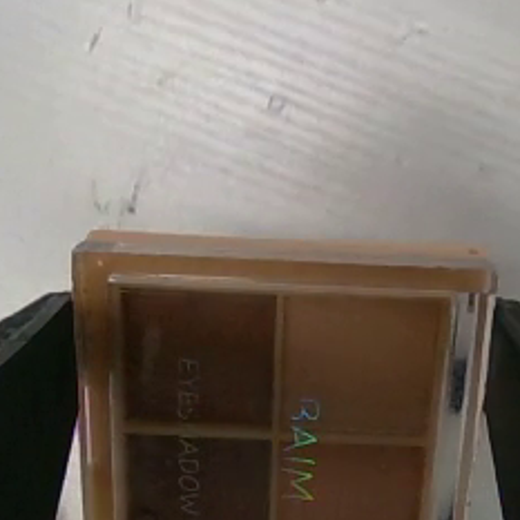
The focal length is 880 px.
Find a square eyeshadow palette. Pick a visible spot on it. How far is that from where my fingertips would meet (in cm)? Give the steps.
Where the fingertips would meet: pixel (284, 317), depth ≈ 14.9 cm
Square eyeshadow palette: pixel (282, 427), depth ≈ 14.3 cm
Forward = object depth − fingertip depth = 14.3 − 14.9 = -0.6 cm
Right of the fingertips ≈ 0.0 cm
Down from the fingertips ≈ 1.7 cm
Total distance = √(forward² + right² + down²) = √((-0.6)² + 0.0² + 1.7²) = 1.8 cm
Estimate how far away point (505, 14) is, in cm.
21.6
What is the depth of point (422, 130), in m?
0.220
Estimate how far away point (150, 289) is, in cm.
13.8
